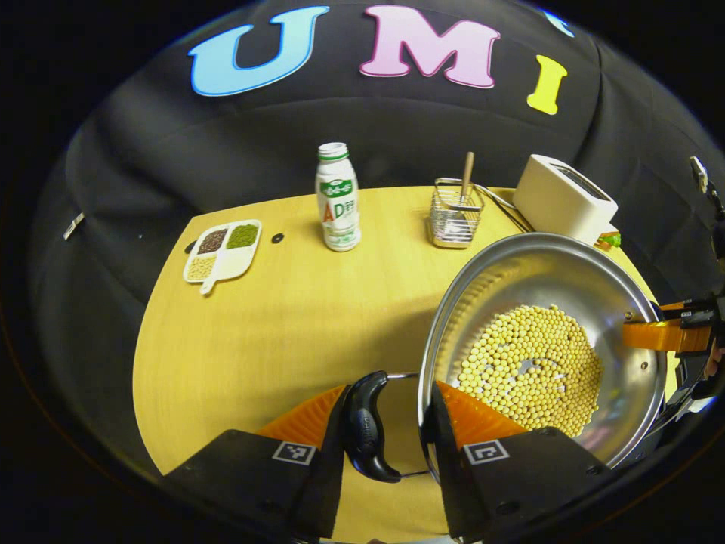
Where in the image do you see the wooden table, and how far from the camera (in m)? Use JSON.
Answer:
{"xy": [266, 333], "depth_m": 0.312}

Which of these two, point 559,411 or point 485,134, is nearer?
point 559,411

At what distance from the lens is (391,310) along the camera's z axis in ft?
1.071

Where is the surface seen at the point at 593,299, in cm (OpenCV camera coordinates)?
(25.0, 3.3, 17.1)

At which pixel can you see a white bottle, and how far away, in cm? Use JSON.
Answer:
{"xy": [337, 196], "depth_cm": 32.3}

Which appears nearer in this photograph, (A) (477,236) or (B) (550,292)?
(B) (550,292)

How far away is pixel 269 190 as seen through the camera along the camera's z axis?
573 mm

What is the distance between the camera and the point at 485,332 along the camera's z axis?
192 mm

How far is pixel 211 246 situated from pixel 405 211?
0.412 metres

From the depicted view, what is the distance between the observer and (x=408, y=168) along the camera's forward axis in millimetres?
591

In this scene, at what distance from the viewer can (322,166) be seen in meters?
0.297

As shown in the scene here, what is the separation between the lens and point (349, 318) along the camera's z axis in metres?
0.322

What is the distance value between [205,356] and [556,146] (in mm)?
1118

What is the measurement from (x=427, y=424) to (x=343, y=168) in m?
0.326

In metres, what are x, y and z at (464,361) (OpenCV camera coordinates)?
(0.084, 0.085, 0.176)

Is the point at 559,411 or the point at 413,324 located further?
the point at 413,324

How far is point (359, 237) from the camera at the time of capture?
411mm

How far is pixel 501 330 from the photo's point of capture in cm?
19.1

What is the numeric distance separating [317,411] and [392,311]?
0.234 metres

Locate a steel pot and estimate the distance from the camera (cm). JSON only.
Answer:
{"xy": [545, 275], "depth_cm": 18.9}
